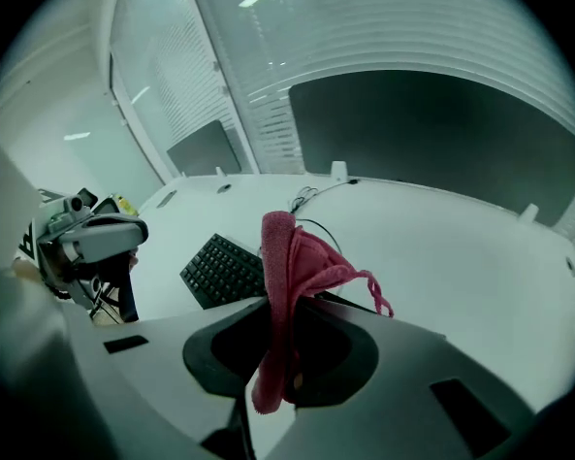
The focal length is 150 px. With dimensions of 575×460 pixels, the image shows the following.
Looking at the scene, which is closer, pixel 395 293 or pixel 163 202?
pixel 395 293

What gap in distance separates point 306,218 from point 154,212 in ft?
3.002

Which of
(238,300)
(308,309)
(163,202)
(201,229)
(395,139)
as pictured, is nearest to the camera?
(308,309)

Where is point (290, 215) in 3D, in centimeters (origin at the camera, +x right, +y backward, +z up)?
(0.2, -11.4, 1.1)

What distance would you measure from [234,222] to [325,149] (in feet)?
1.004

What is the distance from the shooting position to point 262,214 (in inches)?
14.48

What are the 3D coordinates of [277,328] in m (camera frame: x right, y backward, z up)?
(-0.006, -0.090, -0.068)

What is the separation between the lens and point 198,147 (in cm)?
60.0

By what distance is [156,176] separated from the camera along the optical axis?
1.707 meters

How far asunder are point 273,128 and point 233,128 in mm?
191

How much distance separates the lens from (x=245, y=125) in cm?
43.5

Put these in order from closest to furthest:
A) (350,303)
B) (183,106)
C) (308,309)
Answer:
1. (308,309)
2. (350,303)
3. (183,106)

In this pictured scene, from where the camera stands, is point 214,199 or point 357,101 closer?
point 357,101

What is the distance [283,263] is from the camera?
0.331ft

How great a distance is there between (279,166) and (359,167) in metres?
0.273

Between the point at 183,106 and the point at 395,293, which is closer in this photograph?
the point at 395,293

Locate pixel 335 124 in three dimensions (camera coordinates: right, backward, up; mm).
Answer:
(110, -282, 239)

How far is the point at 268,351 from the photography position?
91mm

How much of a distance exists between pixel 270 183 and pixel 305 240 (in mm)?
410

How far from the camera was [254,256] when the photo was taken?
0.252 metres

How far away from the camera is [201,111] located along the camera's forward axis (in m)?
0.463

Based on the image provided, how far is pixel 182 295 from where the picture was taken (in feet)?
0.827

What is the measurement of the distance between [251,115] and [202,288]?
513mm
